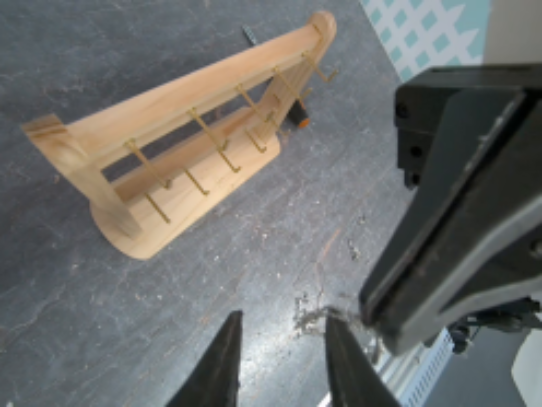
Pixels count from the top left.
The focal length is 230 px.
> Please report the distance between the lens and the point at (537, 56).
Roughly 6.8 cm
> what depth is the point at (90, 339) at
Roughly 23.3 cm
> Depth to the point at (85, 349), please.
Roughly 23.0 cm
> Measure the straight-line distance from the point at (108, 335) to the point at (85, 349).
Roughly 1.9 cm
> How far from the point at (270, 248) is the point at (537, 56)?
Roughly 29.0 cm
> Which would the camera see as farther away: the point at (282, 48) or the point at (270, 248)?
The point at (270, 248)
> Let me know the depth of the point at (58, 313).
Roughly 22.9 cm
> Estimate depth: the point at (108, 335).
Roughly 23.8 cm
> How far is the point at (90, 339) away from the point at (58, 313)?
Roughly 3.7 cm
